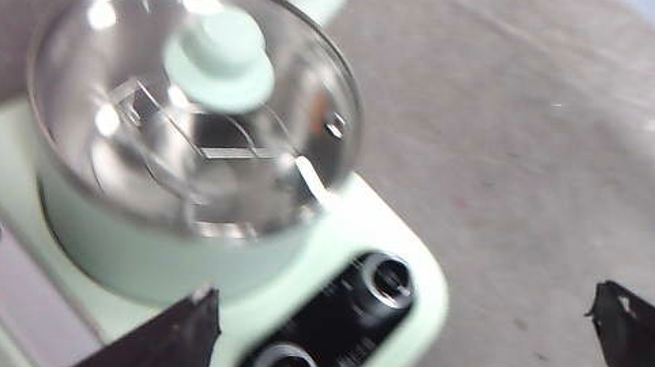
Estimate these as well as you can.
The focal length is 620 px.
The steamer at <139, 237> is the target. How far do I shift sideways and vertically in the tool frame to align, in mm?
Left: 116 millimetres and down: 55 millimetres.
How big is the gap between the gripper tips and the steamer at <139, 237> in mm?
Roughly 184 millimetres.
